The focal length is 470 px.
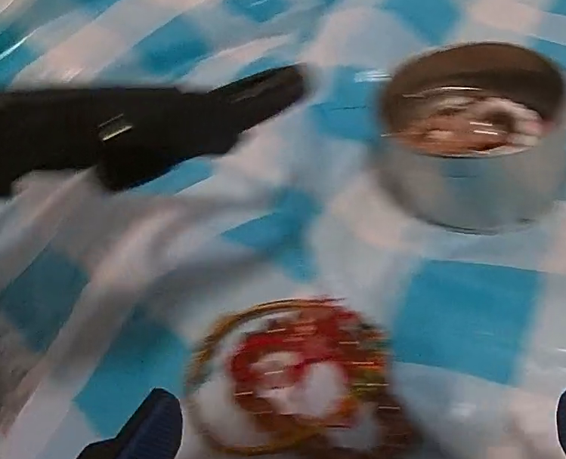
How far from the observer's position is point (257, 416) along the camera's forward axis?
0.514 feet

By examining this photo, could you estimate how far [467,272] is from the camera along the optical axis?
186mm

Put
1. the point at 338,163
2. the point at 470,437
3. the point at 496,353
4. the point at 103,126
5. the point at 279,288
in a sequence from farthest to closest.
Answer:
1. the point at 338,163
2. the point at 279,288
3. the point at 496,353
4. the point at 470,437
5. the point at 103,126

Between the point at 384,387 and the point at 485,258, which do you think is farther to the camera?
the point at 485,258

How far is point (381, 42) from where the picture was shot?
0.947 ft

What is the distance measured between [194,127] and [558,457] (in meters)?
0.147

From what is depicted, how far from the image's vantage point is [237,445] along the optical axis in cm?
14.9

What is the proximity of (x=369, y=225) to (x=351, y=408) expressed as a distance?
0.097 meters

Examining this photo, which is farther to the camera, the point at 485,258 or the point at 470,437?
the point at 485,258

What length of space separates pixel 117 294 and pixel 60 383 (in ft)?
0.172

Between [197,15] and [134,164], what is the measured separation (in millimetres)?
316

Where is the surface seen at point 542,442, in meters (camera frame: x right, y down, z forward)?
(0.082, 0.069, 0.122)

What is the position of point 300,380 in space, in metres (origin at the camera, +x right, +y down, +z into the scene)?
(0.005, 0.056, 0.166)

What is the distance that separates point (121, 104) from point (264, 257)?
0.402ft

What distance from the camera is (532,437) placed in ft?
0.409

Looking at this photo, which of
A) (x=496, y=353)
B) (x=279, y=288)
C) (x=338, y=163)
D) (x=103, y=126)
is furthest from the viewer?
(x=338, y=163)

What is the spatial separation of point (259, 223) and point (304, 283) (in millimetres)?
49

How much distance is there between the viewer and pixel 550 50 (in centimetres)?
27.3

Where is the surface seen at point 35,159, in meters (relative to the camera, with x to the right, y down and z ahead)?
(-0.054, -0.015, 0.089)

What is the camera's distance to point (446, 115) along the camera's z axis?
0.775ft

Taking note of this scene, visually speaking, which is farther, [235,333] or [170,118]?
[235,333]

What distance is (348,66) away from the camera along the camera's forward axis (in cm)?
28.7

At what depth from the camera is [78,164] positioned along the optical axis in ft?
0.338
